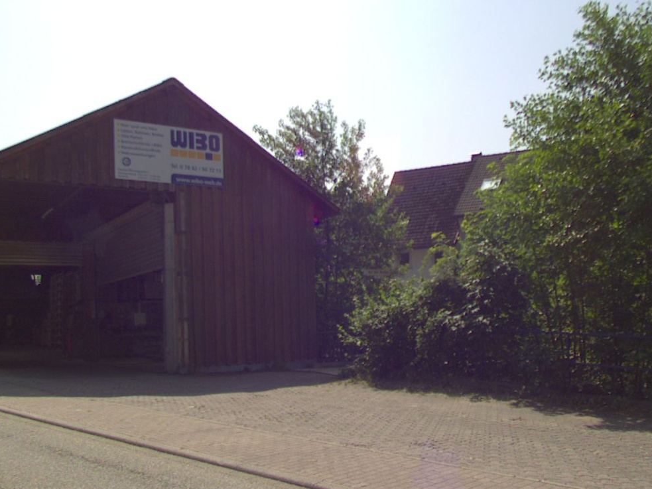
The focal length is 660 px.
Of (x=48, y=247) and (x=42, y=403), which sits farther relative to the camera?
(x=48, y=247)

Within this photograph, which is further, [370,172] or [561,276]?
[370,172]

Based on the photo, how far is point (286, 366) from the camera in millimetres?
18884

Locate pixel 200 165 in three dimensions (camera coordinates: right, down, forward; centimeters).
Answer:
(-344, -210, 1838)

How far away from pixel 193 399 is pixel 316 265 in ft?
32.0

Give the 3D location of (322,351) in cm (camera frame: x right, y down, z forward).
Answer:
(-12, 335, 2107)

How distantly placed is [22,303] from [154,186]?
1996 inches

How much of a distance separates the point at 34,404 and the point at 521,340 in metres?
8.96

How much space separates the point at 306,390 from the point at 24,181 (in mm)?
8699

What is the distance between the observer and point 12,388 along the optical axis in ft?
42.0

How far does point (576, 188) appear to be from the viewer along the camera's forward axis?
10.1 meters

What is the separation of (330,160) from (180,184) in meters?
6.27

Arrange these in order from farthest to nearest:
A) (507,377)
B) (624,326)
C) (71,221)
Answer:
(71,221), (507,377), (624,326)

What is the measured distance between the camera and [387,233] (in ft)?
74.6

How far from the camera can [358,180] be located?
2055 centimetres

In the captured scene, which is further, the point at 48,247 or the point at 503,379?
the point at 48,247

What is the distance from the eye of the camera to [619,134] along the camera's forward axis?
9.94 meters

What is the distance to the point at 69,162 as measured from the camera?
649 inches

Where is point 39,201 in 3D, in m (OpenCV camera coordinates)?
(-8.10, -1.17, 18.85)

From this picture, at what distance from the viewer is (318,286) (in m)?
21.4

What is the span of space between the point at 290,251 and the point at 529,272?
804 cm

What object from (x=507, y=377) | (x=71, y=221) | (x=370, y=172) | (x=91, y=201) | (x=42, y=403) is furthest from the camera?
(x=71, y=221)

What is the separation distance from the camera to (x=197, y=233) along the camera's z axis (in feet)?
59.3
